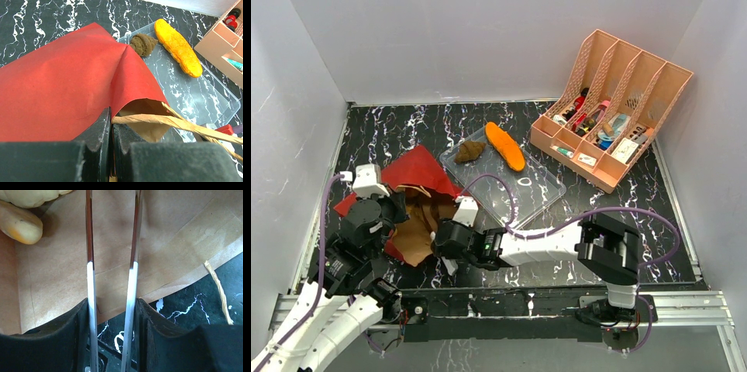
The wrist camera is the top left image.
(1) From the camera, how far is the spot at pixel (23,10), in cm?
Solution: ~45.2 centimeters
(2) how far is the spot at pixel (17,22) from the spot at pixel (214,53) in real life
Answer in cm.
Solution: ~60.2 centimeters
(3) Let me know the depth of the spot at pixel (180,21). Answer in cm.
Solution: ~62.8 centimeters
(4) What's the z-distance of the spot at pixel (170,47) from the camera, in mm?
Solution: ~512 millimeters
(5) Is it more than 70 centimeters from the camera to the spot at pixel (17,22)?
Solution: no
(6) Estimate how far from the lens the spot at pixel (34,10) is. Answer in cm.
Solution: ~46.3 centimeters
